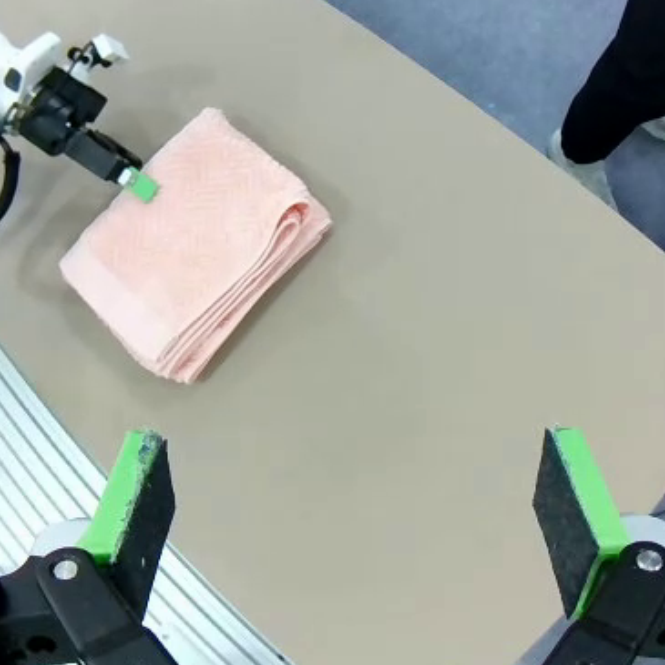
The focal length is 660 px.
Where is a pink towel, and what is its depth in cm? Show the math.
Location: (172, 270)
Opposite edges: (115, 333), (270, 159)
Size in the image = √((270 - 115)² + (333 - 159)²) = 233 px
Actual size ≈ 24.8 cm
Distance = focal length × actual size / size in the image = 660 × 24.8 / 233 = 70.2 cm
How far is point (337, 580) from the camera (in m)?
0.637
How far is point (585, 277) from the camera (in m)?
0.682
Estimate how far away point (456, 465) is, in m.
0.651
